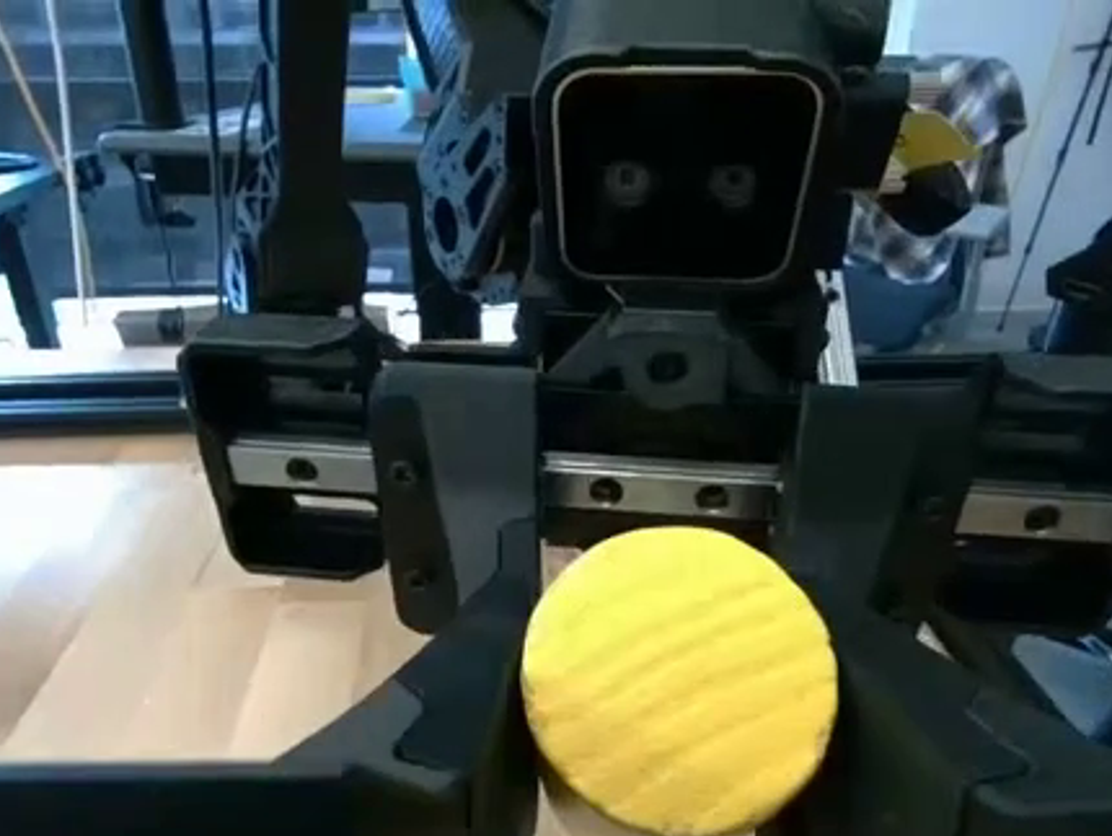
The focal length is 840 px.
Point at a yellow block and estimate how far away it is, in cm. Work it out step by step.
Position in the image: (678, 674)
Edge pixels: (523, 684), (836, 684)
Span in pixels = 836 − 523 = 313 px
Real span ≈ 2.8 cm
Depth = focal length × real span ÷ span in pixels = 840 × 2.8 ÷ 313 = 7.5 cm
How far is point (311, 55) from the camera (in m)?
0.451
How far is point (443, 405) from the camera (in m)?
0.134
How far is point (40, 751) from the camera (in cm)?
33.4
